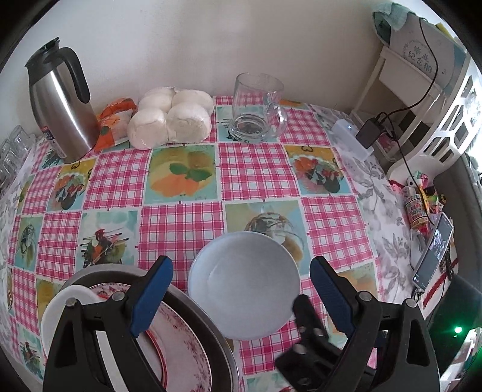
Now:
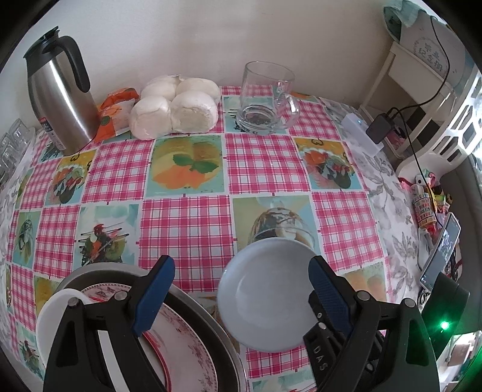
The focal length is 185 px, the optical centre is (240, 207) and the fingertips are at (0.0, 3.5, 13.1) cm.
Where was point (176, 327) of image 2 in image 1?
[173, 323]
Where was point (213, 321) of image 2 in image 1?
[208, 318]
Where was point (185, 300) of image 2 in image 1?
[182, 298]
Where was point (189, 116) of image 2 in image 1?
[184, 127]
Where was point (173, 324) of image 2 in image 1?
[170, 320]
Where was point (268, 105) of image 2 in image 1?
[259, 114]
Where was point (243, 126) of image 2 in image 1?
[235, 136]
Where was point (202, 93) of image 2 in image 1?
[196, 105]
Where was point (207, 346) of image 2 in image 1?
[201, 341]
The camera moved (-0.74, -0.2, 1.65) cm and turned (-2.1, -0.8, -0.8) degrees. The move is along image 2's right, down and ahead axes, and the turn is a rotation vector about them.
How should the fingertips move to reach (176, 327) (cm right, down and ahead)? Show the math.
Match in image 1: (173, 323)
Lens distortion: noticeable, but triangulation still works here
With the camera's turn undone = (173, 323) rotated by (2.1, 0.8, 0.8) degrees = (176, 312)
Disparity in y = 312 - 327 = -15 px
Pixels from centre = 312 - 207 = 105 px
Depth = (focal length * move down - pixels from centre * move ahead) / disparity = (185 * (-0.2) - 105 * 1.65) / (-15) = (-37 - 173.25) / (-15) = -210.25 / (-15) = 14.0 cm
Right of the camera ≈ -5.9 cm
Down from the camera ≈ 11.3 cm
Offset = (right, down, depth) - fingertips = (-5.9, 11.3, 14.0) - (0.0, 3.5, 13.1) = (-5.9, 7.8, 0.9) cm
Would the fingertips close on that exact spot? no
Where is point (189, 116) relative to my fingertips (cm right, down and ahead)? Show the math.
Match in image 1: (184, 127)
Lens distortion: too large to triangulate
Depth by eye ≈ 25.1 cm
Right of the camera ≈ -7.7 cm
Down from the camera ≈ -13.8 cm
Offset = (right, down, depth) - fingertips = (-7.7, -13.8, 25.1) - (0.0, 3.5, 13.1) = (-7.7, -17.3, 12.0) cm
Would the fingertips close on that exact spot? no
